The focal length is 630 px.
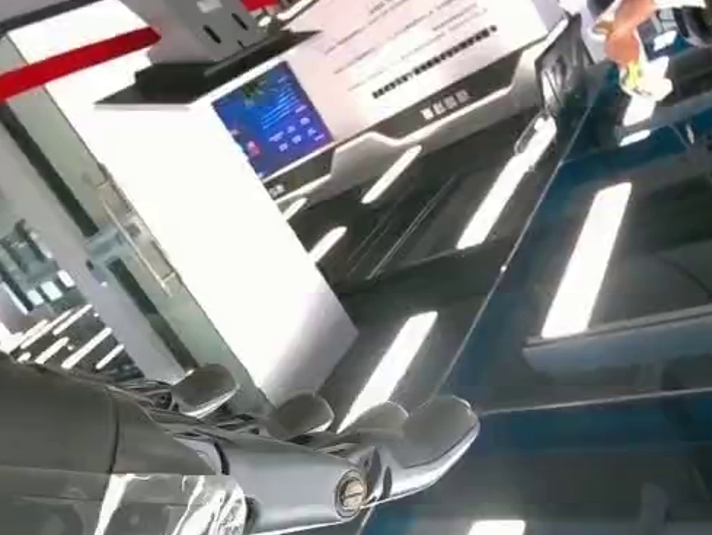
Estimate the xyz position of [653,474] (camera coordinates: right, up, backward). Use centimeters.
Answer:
(97.7, -68.3, -215.3)

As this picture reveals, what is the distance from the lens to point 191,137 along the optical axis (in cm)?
362.1

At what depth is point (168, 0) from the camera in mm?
1294

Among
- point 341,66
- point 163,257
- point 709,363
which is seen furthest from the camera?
point 341,66

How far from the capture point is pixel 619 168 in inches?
164.49

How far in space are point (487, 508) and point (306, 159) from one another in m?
6.449

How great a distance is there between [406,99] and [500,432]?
5417 mm

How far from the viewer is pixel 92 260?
3.745 m

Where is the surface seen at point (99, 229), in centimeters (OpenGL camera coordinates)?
(-148.6, 22.0, -354.8)

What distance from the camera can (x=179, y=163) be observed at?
3.515m

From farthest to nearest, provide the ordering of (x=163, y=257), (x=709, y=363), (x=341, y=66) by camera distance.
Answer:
(x=341, y=66) → (x=163, y=257) → (x=709, y=363)

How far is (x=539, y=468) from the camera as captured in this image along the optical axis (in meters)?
2.410

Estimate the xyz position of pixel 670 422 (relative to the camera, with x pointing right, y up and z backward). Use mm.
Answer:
(1004, -494, -2091)

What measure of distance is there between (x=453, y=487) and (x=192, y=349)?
1.840 meters

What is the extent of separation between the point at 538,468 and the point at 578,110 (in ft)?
11.418

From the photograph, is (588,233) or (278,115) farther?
(278,115)

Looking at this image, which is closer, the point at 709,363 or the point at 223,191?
the point at 709,363

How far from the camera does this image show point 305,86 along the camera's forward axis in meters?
7.741

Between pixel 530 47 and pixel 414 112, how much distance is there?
1591mm

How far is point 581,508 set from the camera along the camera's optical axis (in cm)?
218.7

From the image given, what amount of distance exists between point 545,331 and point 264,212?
1903 millimetres

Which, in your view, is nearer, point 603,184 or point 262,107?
point 603,184

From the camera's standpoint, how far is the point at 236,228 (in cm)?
373.1
